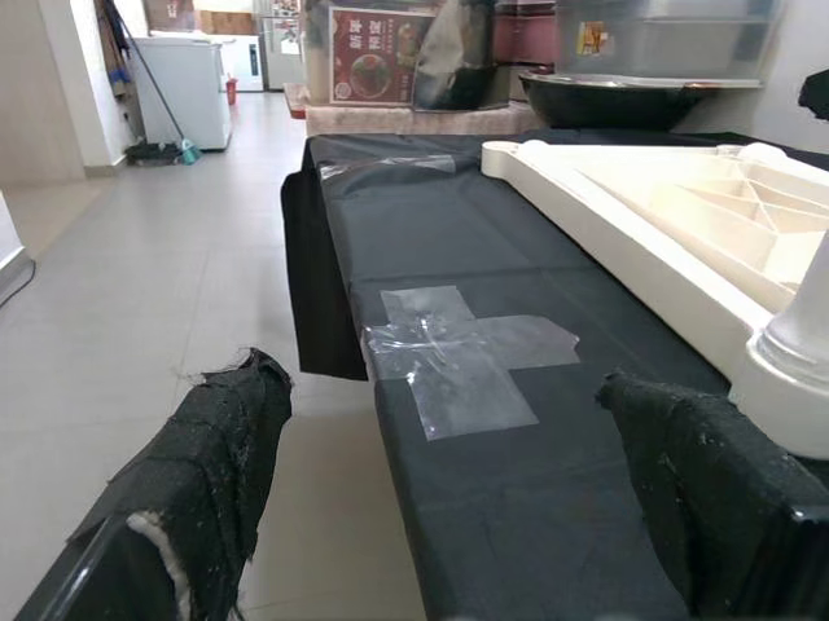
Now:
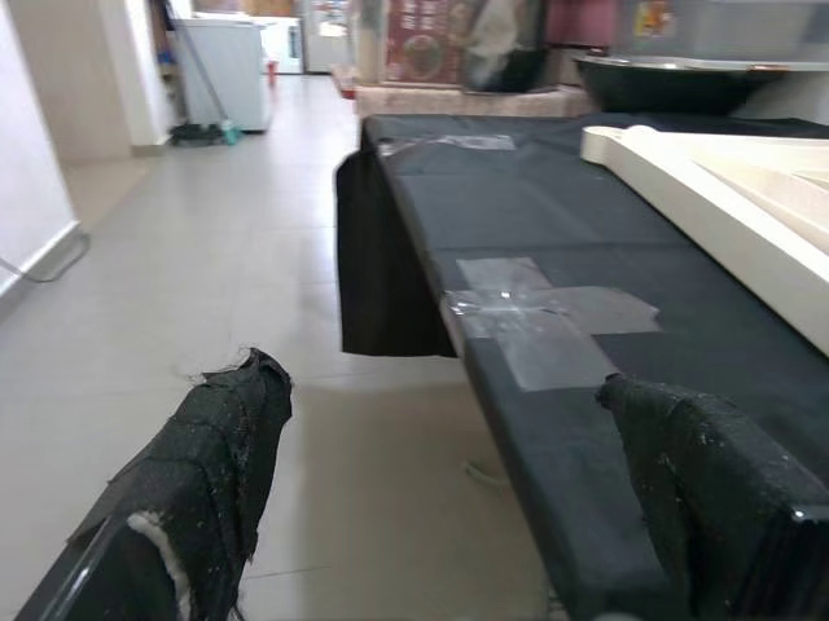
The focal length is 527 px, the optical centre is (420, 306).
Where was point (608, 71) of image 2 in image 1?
[550, 89]
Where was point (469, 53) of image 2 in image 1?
[417, 72]
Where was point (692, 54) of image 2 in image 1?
[630, 72]
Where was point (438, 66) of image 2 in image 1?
[387, 85]
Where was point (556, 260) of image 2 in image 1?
[482, 288]
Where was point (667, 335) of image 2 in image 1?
[586, 367]
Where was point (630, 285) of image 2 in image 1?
[554, 313]
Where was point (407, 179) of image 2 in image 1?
[342, 203]
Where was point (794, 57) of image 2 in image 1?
[726, 75]
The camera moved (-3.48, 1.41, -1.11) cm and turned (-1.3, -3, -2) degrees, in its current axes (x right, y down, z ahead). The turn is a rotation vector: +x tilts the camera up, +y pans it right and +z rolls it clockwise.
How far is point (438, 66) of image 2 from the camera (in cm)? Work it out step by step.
Same point in image 1: (387, 85)
Lens distortion: small
Corrected for the turn = (387, 85) rotated by (1.3, 3, 2) degrees = (422, 71)
Parallax in x = 422 - 438 = -16 px
Pixels from centre = 422 - 420 = 2 px
Depth = (focal length · move right - pixels from centre · move ahead) / parallax = (527 · (-3.48) - 2 · (-1.11)) / (-16) = (-1833.96 - (-2.22)) / (-16) = -1831.74 / (-16) = 114.5 cm
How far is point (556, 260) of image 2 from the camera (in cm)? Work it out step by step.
Same point in image 1: (482, 288)
Lens distortion: small
Corrected for the turn = (482, 288) rotated by (1.3, 3, 2) degrees = (511, 279)
Parallax in x = 511 - 556 = -45 px
Pixels from centre = 511 - 420 = 91 px
Depth = (focal length · move right - pixels from centre · move ahead) / parallax = (527 · (-3.48) - 91 · (-1.11)) / (-45) = (-1833.96 - (-101.01)) / (-45) = -1732.95 / (-45) = 38.5 cm
